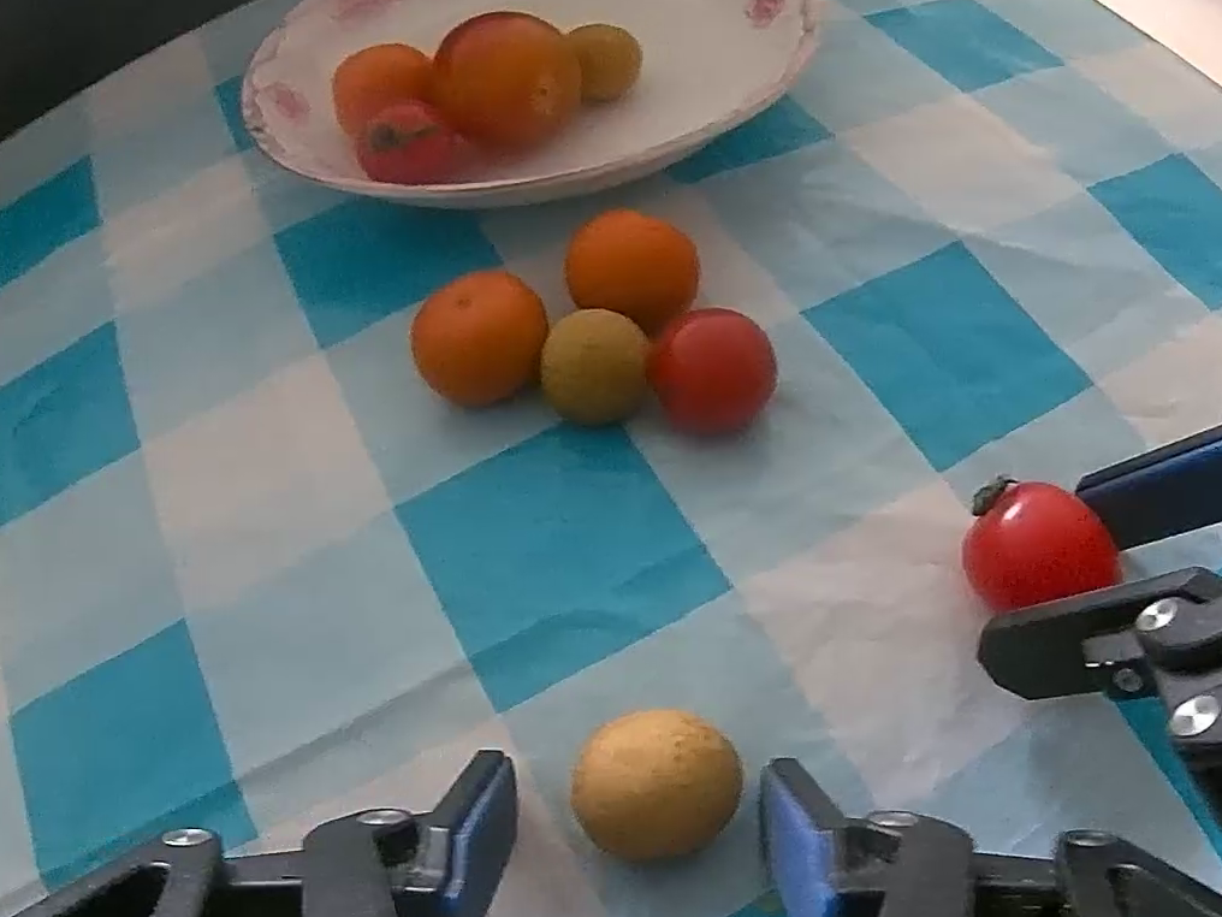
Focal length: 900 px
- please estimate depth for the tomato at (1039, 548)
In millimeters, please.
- Estimated at 162 mm.
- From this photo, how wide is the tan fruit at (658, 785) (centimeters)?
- Close to 3.0 cm.
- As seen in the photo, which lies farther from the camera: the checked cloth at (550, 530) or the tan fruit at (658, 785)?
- The checked cloth is more distant.
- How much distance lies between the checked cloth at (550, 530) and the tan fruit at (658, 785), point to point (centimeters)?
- roughly 7.2 cm
